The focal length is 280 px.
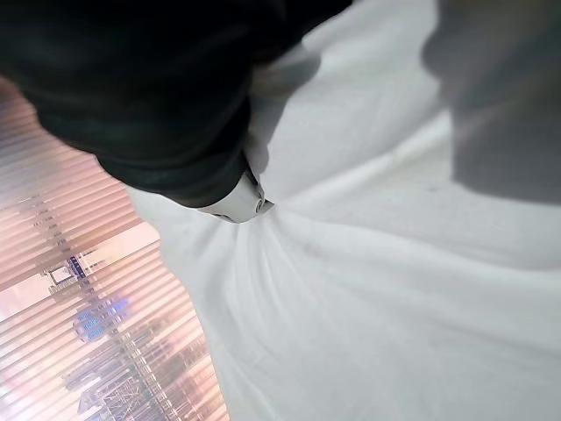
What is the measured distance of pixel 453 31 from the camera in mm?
69

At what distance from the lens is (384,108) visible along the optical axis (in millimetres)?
81

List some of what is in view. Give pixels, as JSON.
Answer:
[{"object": "sheet", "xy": [350, 288]}]

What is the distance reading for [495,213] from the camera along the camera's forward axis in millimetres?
77

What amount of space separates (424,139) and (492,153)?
1.7 centimetres

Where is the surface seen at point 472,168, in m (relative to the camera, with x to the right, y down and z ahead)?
(0.057, -0.015, 0.077)

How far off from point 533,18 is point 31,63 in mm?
117

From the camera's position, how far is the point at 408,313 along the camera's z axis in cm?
10.0

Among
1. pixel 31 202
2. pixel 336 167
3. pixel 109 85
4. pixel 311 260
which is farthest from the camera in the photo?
pixel 31 202

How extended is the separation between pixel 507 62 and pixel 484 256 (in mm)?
52

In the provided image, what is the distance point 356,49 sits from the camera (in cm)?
7.7

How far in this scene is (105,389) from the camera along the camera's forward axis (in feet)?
3.198

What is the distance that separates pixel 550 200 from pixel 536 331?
38 millimetres

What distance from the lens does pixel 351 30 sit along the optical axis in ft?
0.248

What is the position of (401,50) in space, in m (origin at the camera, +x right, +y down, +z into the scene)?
(0.036, -0.047, 0.074)

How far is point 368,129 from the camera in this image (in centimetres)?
8.3

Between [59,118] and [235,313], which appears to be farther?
[235,313]
